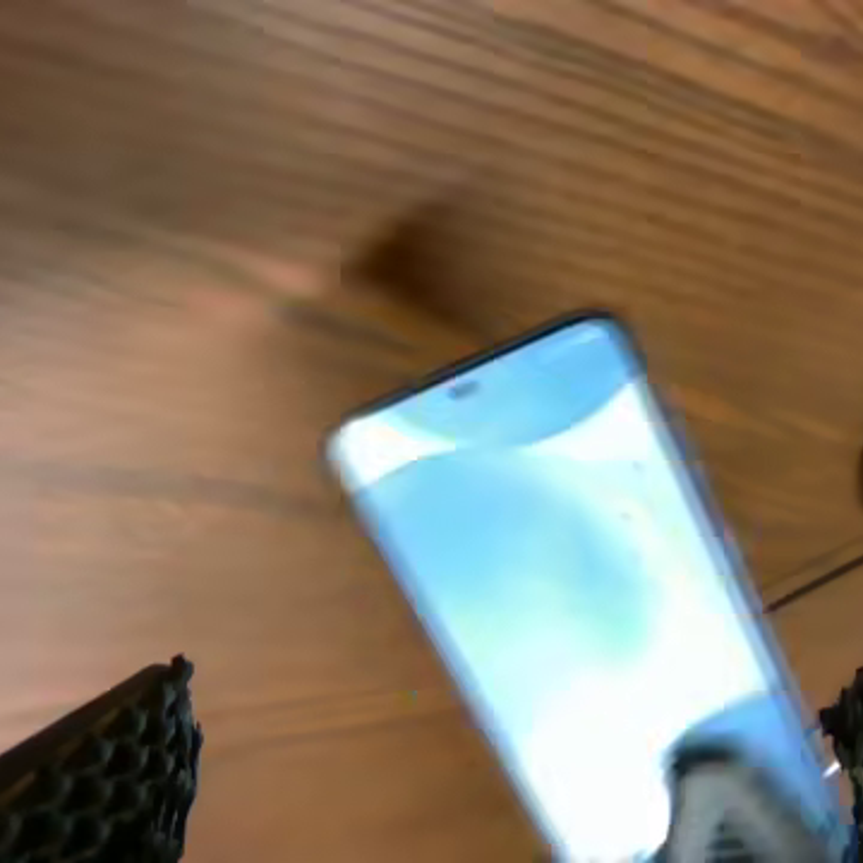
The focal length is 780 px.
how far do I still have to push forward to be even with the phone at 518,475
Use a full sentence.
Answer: In the pointing direction, the distance still to close between the jaws and the phone at 518,475 is 0.079 m.
